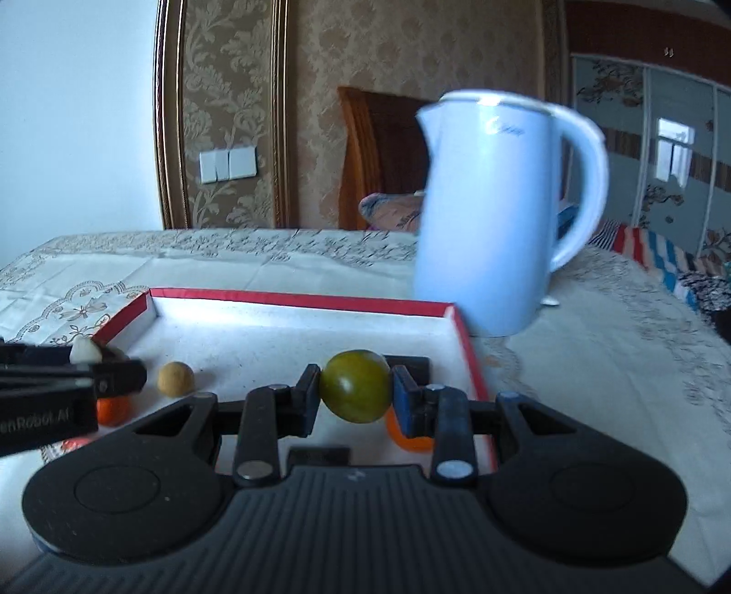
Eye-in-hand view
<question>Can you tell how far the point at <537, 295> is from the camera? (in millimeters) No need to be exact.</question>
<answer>The estimated depth of the point at <537, 295> from the camera is 322 mm.</answer>
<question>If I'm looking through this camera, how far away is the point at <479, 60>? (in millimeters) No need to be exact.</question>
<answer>The photo places the point at <479, 60> at a depth of 1472 mm.</answer>
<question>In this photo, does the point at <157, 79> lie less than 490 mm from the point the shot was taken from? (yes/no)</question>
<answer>No</answer>
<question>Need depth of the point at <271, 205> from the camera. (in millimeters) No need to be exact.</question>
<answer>The point at <271, 205> sits 1049 mm from the camera.</answer>
